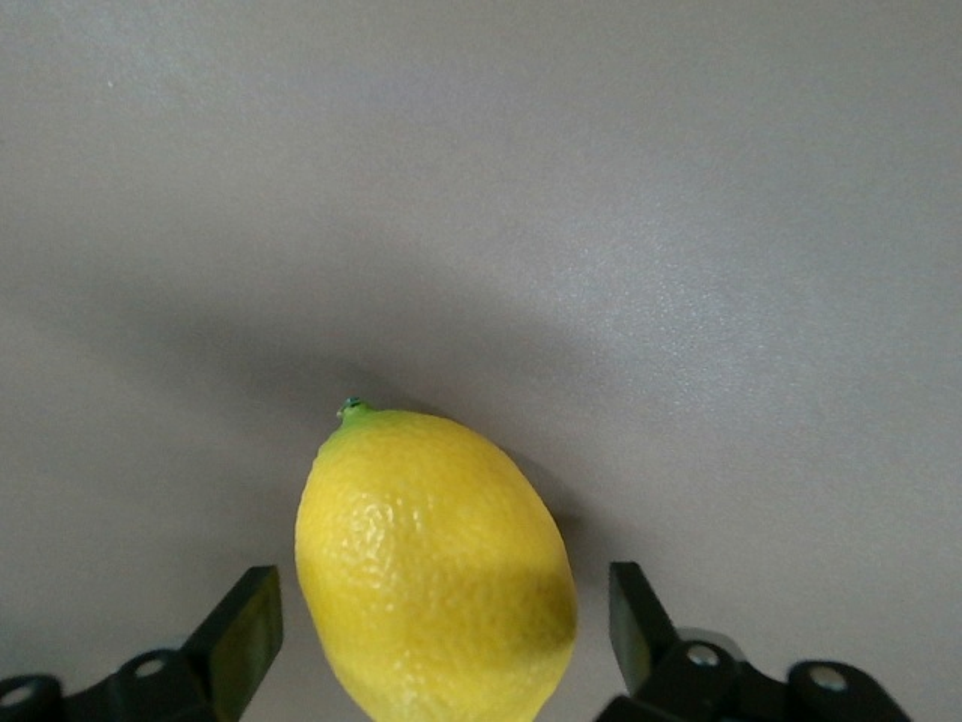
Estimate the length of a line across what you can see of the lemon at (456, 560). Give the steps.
Actual size ≈ 6.6 cm
Edge pixels: (296, 560), (567, 560)
Size in the image = 567 - 296 = 271 px
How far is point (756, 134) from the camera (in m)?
0.163
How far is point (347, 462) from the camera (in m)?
0.139
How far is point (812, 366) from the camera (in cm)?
16.7
